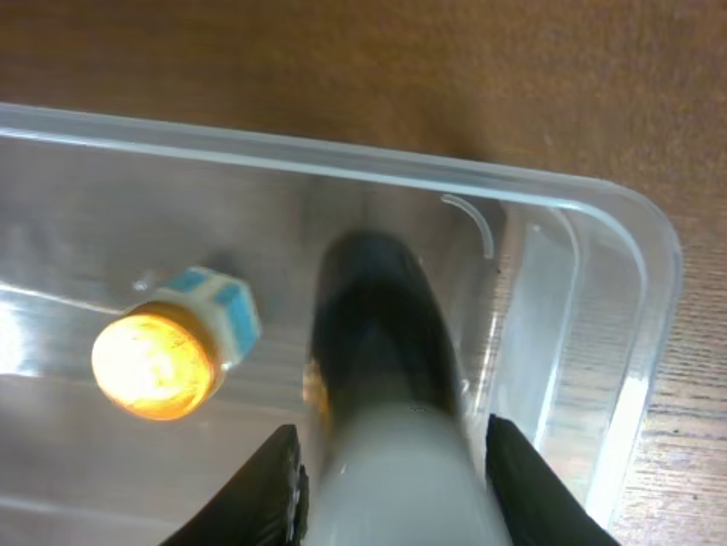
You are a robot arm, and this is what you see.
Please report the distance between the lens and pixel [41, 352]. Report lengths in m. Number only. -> 0.228
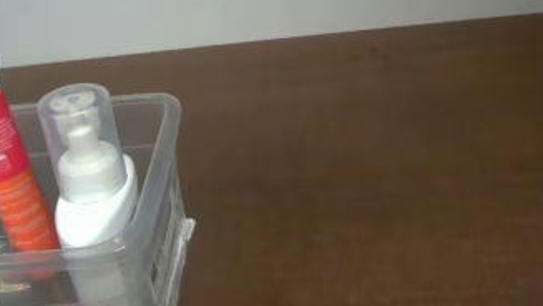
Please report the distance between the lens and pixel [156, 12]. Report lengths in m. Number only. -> 0.609
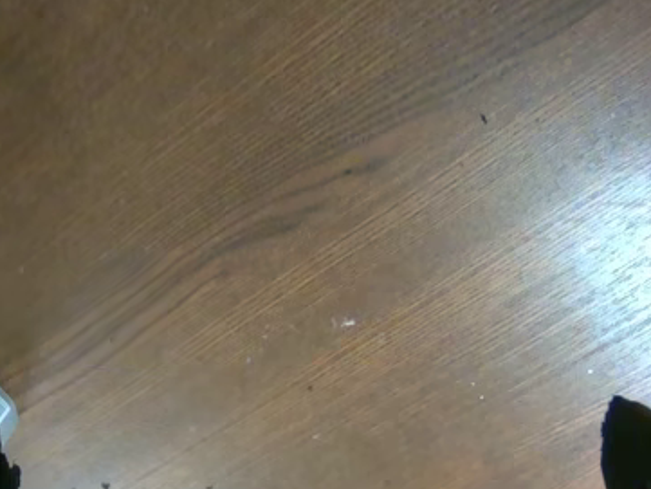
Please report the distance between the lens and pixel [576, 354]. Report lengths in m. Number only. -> 0.326
